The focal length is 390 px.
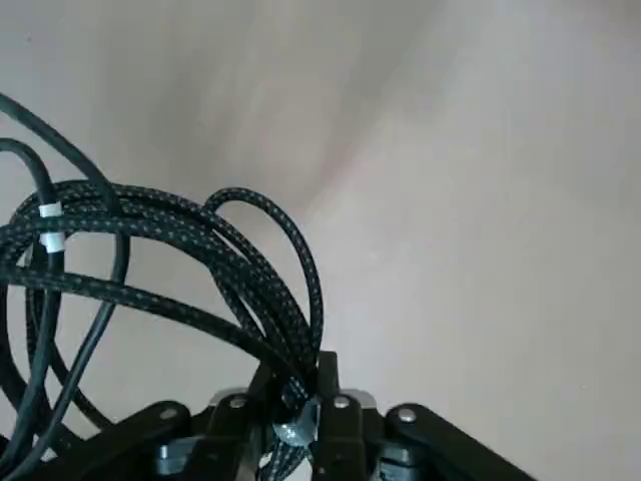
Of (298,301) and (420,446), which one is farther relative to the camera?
(298,301)

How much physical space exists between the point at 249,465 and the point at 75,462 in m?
0.040

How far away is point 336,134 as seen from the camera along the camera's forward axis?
30.7 cm

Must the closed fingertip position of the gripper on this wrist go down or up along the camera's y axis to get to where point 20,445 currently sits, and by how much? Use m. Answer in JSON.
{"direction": "down", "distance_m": 0.025}

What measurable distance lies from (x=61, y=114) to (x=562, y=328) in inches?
18.32

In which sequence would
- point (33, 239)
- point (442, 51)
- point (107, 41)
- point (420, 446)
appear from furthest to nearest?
point (107, 41) > point (442, 51) > point (33, 239) > point (420, 446)

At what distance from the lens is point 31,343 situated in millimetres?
159

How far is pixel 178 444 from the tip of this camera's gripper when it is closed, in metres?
0.064

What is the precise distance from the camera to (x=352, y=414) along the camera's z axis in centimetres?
10.3

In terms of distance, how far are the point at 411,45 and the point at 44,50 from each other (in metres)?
0.292

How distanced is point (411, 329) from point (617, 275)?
0.172 metres

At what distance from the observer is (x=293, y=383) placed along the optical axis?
0.135 meters

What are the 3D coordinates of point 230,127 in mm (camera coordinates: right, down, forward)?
(-74, -96, 315)

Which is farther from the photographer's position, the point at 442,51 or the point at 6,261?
the point at 442,51

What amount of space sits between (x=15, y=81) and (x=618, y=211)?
498 millimetres

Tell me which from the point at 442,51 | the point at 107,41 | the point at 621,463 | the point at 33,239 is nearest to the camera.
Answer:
the point at 33,239

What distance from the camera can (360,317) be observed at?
351 mm

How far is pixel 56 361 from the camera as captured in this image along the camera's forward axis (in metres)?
0.210

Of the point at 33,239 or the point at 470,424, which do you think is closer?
the point at 33,239

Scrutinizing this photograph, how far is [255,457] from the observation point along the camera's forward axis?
10.7 cm

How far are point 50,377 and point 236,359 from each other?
151 mm

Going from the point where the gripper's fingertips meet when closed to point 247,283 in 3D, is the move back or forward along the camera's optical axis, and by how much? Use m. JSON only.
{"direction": "back", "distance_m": 0.018}

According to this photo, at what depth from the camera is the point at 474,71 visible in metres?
0.281

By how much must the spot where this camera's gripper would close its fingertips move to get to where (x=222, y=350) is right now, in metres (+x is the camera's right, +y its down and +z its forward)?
(-0.089, 0.051, 0.222)

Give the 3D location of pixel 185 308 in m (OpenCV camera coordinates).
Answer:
(-0.044, 0.020, 0.124)

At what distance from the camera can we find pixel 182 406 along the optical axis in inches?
4.23

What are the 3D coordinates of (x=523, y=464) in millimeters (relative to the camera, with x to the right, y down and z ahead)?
(197, 215, 378)
